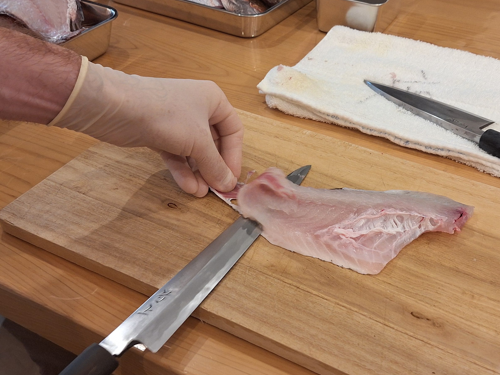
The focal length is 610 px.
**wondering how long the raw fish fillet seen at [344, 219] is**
About 0.192 m

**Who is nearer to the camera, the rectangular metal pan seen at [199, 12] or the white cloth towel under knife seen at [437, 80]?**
The white cloth towel under knife

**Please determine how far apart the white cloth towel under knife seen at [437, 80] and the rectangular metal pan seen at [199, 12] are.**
About 0.309 m

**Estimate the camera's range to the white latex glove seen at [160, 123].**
About 0.488 m

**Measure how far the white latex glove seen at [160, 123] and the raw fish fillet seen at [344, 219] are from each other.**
About 0.165 m

